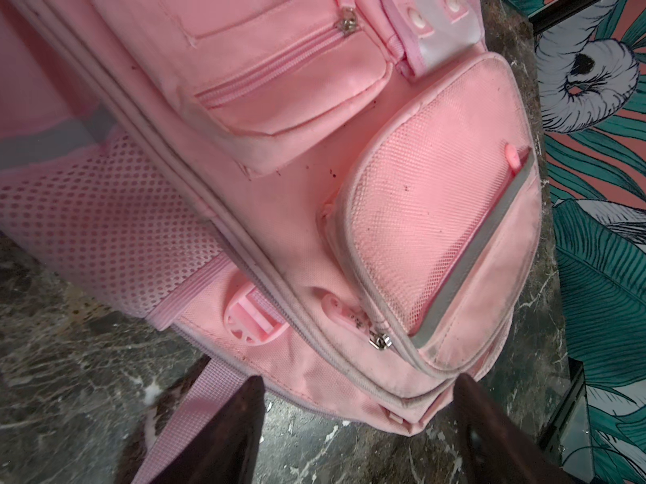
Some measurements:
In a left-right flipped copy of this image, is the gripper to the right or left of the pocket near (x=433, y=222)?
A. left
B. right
B
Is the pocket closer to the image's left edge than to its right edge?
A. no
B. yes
A
